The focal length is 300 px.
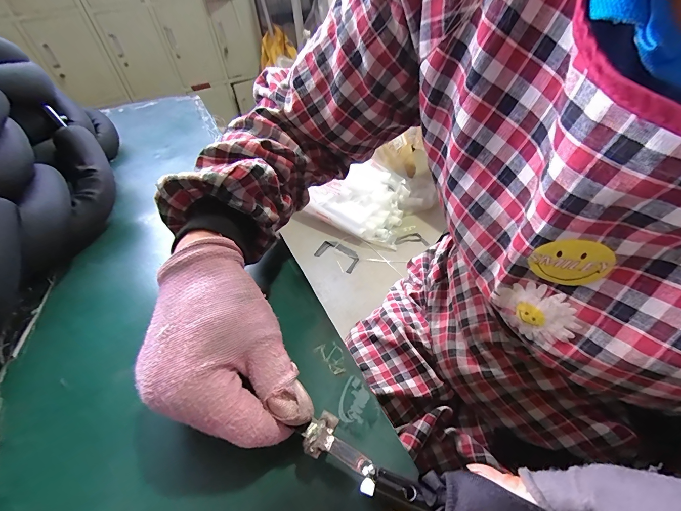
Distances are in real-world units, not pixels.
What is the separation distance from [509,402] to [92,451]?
33.2cm

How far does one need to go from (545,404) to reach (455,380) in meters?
0.080

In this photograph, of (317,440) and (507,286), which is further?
(507,286)

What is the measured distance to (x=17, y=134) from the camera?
1.089 feet

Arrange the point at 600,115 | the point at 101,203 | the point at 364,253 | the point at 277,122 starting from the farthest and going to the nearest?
the point at 364,253 → the point at 101,203 → the point at 277,122 → the point at 600,115

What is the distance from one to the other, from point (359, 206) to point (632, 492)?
1.284 meters

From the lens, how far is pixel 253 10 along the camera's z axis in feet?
7.259

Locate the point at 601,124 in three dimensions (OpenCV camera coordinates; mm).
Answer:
(108, -55, 126)

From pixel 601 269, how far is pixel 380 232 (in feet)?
4.068

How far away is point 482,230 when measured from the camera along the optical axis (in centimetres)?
21.4

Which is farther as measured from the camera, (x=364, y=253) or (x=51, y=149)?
(x=364, y=253)

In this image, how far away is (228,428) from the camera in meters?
0.157

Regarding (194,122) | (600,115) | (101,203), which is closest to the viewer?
(600,115)

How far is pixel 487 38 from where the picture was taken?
6.44 inches

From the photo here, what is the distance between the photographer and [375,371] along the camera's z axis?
0.345 meters

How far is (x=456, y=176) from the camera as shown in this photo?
0.215 meters

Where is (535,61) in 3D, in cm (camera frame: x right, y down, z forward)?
(10.6, -10.5, 16.4)

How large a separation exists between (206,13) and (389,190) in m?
1.928

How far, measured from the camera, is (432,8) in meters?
0.182

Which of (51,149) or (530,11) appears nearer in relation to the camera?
(530,11)

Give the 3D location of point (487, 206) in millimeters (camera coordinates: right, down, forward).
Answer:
(101, -34, 207)

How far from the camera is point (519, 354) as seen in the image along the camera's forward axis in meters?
0.276

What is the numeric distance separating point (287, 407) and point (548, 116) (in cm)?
21.6
